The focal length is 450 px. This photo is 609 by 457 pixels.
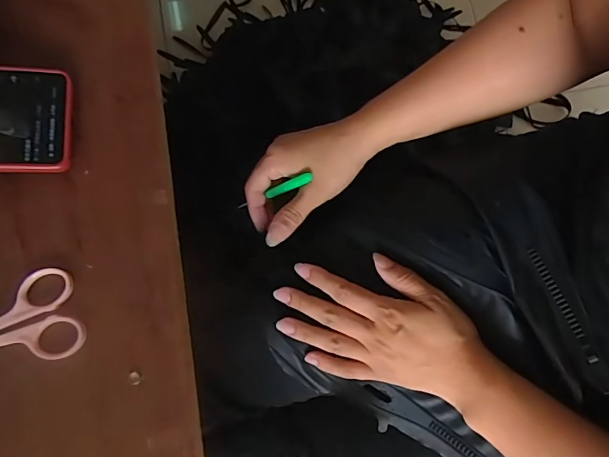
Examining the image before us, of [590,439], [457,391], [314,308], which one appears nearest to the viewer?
[590,439]

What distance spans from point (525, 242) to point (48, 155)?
36.1cm

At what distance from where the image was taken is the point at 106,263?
32.9cm

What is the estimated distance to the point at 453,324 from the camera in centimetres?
34.5

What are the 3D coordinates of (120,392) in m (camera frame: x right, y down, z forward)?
(-0.122, 0.110, 0.311)

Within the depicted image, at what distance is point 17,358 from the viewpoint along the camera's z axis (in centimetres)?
31.8

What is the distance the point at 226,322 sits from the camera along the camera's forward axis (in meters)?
0.44

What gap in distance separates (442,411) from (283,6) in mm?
778

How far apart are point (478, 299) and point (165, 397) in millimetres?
245

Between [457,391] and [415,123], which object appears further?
[415,123]

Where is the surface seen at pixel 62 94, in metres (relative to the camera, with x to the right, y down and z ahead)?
(-0.178, -0.099, 0.348)

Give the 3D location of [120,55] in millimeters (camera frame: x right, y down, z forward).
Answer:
(-143, -135, 363)

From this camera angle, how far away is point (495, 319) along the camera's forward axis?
34.6 centimetres

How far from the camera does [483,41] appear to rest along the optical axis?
36.5 cm

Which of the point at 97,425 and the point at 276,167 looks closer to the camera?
the point at 97,425

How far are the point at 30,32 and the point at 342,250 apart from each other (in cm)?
29.6

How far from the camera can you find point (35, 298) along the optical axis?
0.32 m

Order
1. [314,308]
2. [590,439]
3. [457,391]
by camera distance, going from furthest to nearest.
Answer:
[314,308] → [457,391] → [590,439]

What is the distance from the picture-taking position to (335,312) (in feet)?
1.22

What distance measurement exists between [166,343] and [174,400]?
0.124ft

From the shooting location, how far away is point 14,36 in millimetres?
357

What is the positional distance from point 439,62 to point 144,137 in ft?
0.82
